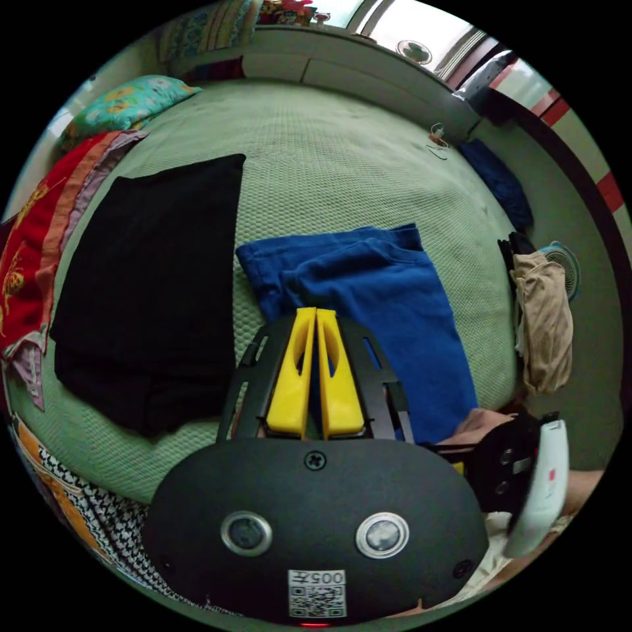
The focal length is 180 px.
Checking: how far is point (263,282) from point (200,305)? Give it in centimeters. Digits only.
7.9
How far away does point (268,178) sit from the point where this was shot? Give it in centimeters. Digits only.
25.5
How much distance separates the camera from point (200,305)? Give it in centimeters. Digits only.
18.5
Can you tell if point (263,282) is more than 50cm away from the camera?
No.
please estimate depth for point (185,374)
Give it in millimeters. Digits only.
169
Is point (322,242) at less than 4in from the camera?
No.
